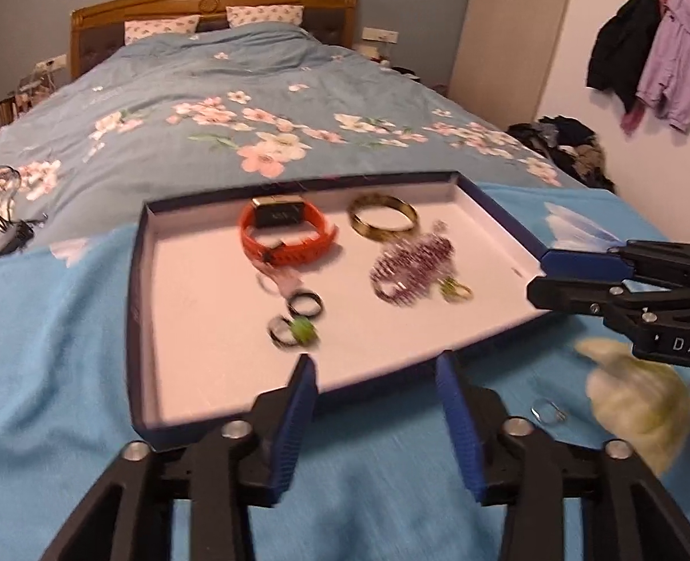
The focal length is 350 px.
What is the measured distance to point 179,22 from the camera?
1372 millimetres

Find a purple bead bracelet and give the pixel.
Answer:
(411, 269)

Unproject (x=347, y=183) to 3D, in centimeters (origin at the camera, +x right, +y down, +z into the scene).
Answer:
(0.1, -8.5, 30.2)

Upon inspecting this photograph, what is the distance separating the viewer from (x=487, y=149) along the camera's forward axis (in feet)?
2.480

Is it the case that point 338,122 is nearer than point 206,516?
No

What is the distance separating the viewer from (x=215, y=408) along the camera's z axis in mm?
165

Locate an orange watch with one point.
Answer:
[286, 238]

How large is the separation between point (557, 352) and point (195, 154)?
501 millimetres

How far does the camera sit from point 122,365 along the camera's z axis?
170 mm

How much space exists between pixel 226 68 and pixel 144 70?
38.9 centimetres

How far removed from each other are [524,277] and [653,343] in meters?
0.178

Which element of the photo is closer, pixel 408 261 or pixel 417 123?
pixel 408 261

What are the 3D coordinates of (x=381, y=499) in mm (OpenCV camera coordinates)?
(15, 101, 140)

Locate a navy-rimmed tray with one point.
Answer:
[134, 303]

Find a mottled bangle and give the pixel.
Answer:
(381, 218)

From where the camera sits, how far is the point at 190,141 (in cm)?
48.0

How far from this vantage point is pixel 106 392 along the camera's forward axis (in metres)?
0.155

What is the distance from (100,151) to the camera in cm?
47.3

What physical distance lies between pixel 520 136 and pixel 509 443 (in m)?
1.855

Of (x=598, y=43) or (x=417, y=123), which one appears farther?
(x=598, y=43)

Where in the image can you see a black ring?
(306, 303)

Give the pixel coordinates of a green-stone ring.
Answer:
(295, 331)

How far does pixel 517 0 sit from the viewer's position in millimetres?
1470
